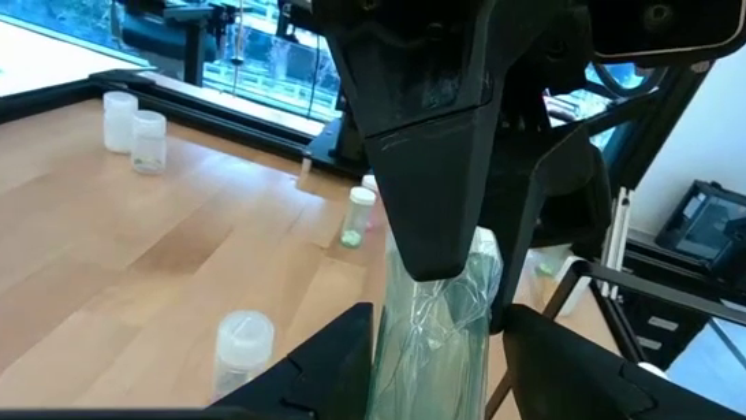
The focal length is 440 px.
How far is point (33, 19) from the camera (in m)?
2.89
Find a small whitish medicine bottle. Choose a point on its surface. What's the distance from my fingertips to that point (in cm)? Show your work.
Where the fingertips would meet: at (441, 328), depth ≈ 11.0 cm
Small whitish medicine bottle: at (246, 330), depth ≈ 26.0 cm
Ahead = object depth − fingertip depth = 26.0 − 11.0 = 15.0 cm
Right of the fingertips ≈ -10.1 cm
Down from the fingertips ≈ 2.8 cm
Total distance = √(ahead² + right² + down²) = √(15.0² + (-10.1)² + 2.8²) = 18.3 cm
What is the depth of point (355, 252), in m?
0.48
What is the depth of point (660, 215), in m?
3.25
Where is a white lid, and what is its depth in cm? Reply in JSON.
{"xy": [361, 193], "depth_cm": 46.7}
